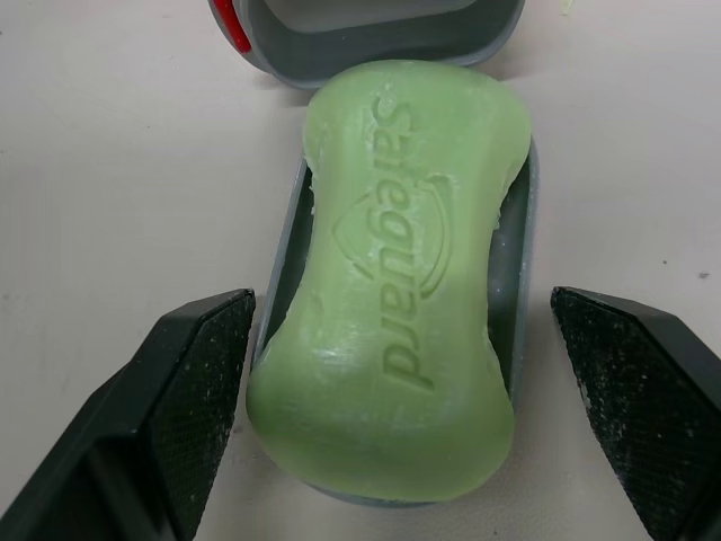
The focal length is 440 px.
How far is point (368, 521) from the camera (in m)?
0.087
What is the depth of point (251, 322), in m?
0.098
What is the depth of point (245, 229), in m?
0.119
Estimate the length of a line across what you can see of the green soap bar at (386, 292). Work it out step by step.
Actual size ≈ 8.6 cm
Opposite edges: (375, 497), (400, 61)
Size in the image = √((400 − 375)² + (497 − 61)²) = 437 px
